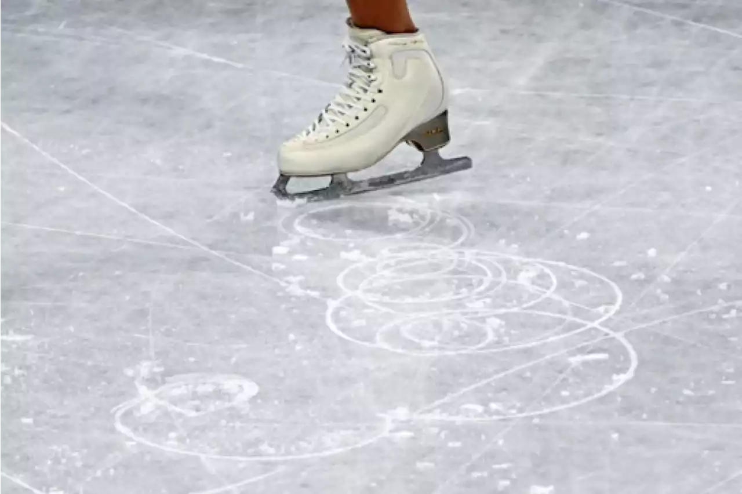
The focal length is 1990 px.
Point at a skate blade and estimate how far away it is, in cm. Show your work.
Pixel: (373, 183)
Edges: (277, 196), (471, 162)
Span in pixels = sqrt((471 - 277)^2 + (196 - 162)^2) = 197 px
Real span ≈ 27.1 cm
Distance = focal length * real span / span in pixels = 1990 * 27.1 / 197 = 273.8 cm
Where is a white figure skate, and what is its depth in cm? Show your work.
Pixel: (375, 119)
Edges: (291, 199), (434, 59)
Span in pixels = sqrt((434 - 291)^2 + (199 - 59)^2) = 200 px
Real span ≈ 27.2 cm
Distance = focal length * real span / span in pixels = 1990 * 27.2 / 200 = 270.6 cm
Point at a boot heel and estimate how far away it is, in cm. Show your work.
Pixel: (430, 134)
Edges: (410, 145), (447, 124)
Span in pixels = sqrt((447 - 410)^2 + (145 - 124)^2) = 43 px
Real span ≈ 5.9 cm
Distance = focal length * real span / span in pixels = 1990 * 5.9 / 43 = 273.0 cm
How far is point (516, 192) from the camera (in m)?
2.70
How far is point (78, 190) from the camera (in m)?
2.74
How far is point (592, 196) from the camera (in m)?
2.67
